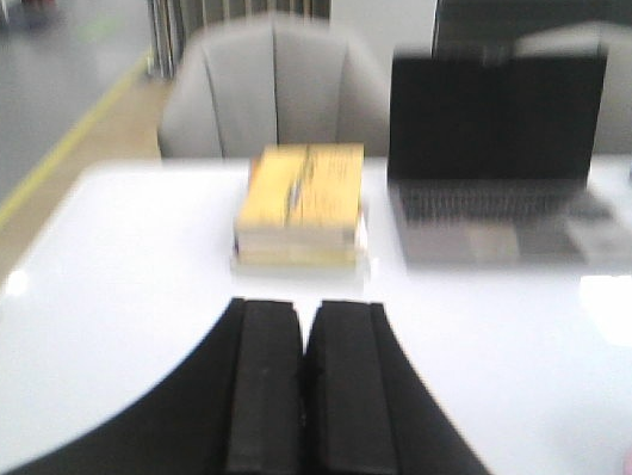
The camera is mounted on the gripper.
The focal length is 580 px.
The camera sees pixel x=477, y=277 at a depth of 688 mm.
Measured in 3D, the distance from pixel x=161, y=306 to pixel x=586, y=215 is 553 mm.
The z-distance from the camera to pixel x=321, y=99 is 1167 mm.
